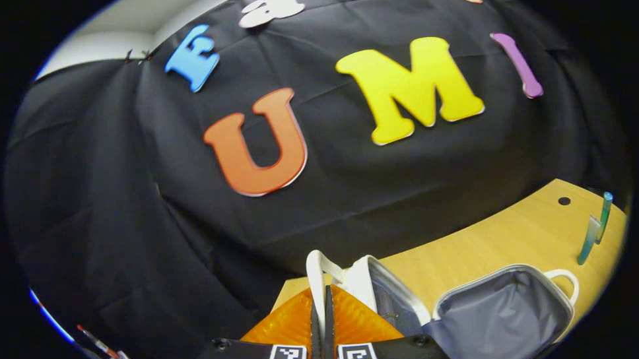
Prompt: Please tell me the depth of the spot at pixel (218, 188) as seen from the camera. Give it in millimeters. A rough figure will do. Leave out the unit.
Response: 576

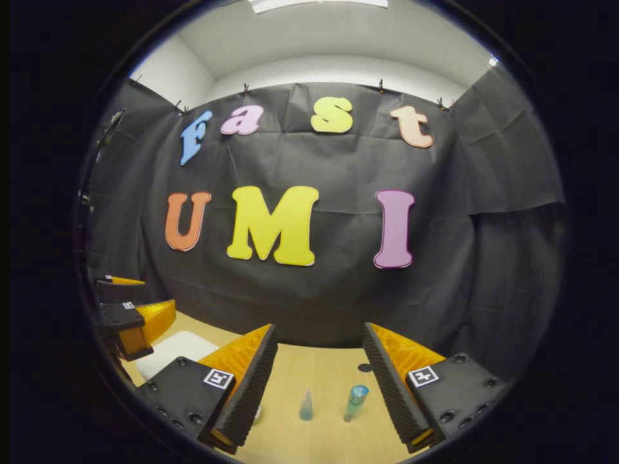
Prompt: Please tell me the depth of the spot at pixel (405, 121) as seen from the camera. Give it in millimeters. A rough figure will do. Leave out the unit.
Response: 788

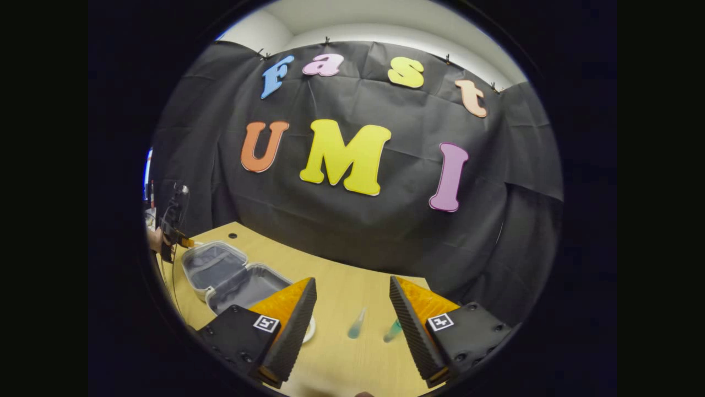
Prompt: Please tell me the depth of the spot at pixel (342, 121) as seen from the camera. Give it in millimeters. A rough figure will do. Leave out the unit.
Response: 701

